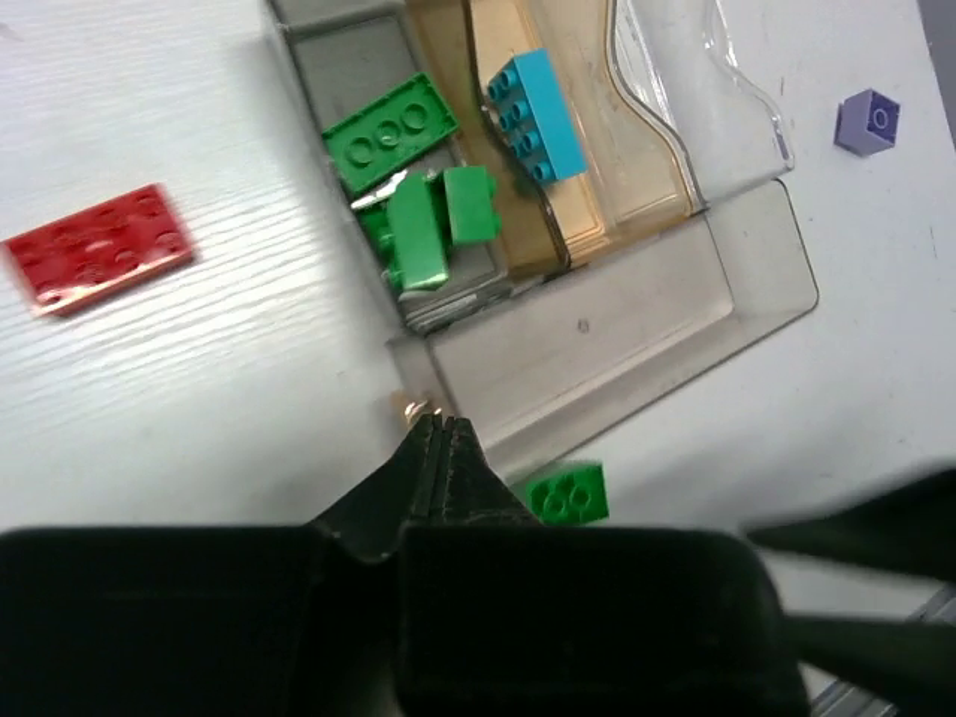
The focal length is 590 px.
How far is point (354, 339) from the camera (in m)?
0.293
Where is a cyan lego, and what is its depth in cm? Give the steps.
Position in the image: (534, 112)
Opposite edges: (512, 58), (556, 180)
Size in the image = √((556 - 512)² + (180 - 58)²) = 130 px
Actual size ≈ 6.3 cm
Depth = focal length × actual size / size in the image = 590 × 6.3 / 130 = 28.6 cm
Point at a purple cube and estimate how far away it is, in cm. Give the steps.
Position in the image: (868, 120)
Opposite edges: (861, 156), (872, 90)
Size in the image = √((872 - 861)² + (156 - 90)²) = 67 px
Actual size ≈ 4.4 cm
Depth = focal length × actual size / size in the image = 590 × 4.4 / 67 = 38.7 cm
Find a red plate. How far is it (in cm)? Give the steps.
Position in the image: (97, 247)
Opposite edges: (80, 211), (116, 293)
Size in the image = √((116 - 80)² + (293 - 211)²) = 90 px
Actual size ≈ 3.5 cm
Depth = focal length × actual size / size in the image = 590 × 3.5 / 90 = 22.9 cm
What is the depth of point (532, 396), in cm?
32.9
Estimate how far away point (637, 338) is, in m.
0.355
